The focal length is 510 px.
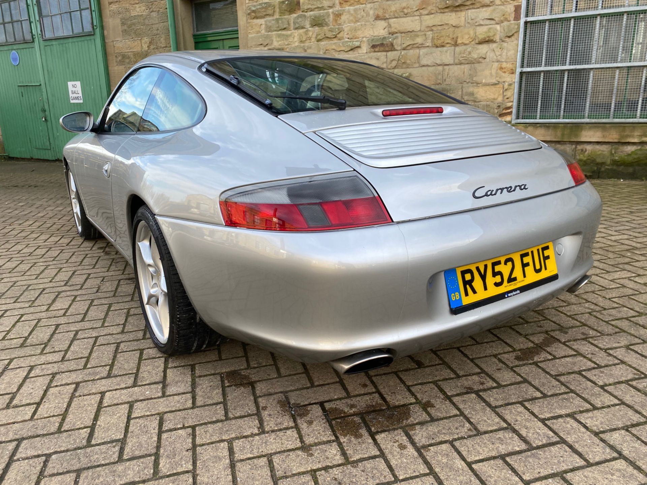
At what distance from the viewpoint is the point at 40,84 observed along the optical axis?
1052 cm

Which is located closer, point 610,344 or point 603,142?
point 610,344

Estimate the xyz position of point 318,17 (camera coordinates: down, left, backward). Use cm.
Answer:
(-337, 7, -759)

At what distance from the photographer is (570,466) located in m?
1.72

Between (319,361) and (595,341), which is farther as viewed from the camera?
(595,341)

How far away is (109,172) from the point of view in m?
2.86

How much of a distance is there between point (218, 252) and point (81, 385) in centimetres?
104

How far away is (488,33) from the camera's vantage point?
6.59 meters

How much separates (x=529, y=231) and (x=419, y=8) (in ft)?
19.3

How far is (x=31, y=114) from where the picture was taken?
10.9 metres

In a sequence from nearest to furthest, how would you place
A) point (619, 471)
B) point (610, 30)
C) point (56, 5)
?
point (619, 471), point (610, 30), point (56, 5)

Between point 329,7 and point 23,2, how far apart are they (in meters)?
6.81

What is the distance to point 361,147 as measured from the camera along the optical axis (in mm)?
1895

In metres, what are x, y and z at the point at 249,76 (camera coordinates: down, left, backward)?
(-0.79, 0.35, -2.42)

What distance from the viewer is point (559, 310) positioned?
9.64 feet

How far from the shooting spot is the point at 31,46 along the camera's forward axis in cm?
1040

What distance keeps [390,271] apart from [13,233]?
15.5ft

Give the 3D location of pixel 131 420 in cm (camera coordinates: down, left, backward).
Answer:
(71, 77, -203)

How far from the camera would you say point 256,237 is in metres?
1.73

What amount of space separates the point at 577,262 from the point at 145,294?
2113mm

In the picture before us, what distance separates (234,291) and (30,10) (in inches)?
434

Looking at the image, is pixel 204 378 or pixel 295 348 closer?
pixel 295 348

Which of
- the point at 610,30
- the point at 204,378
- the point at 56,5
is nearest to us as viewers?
the point at 204,378
